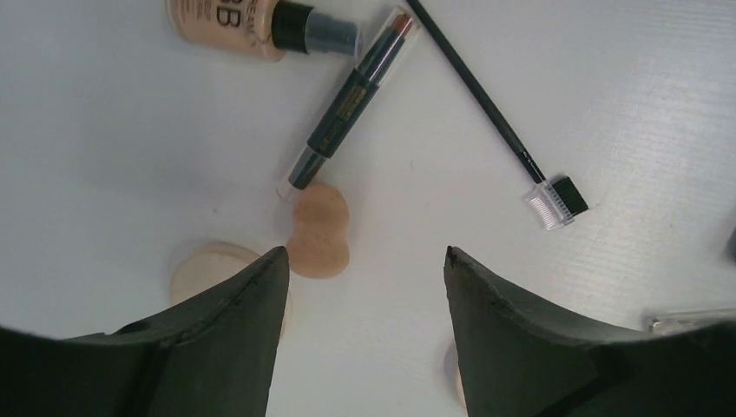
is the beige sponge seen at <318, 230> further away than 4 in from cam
Yes.
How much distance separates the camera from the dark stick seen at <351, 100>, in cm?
It's about 19.4 cm away.
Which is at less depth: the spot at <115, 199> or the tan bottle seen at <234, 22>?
The tan bottle seen at <234, 22> is the nearer one.
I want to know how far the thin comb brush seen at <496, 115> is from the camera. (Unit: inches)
Roughly 7.7 in from the viewpoint.
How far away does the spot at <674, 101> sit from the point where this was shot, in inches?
Maybe 7.1 in.
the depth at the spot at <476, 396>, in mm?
Roughly 105 mm from the viewpoint.
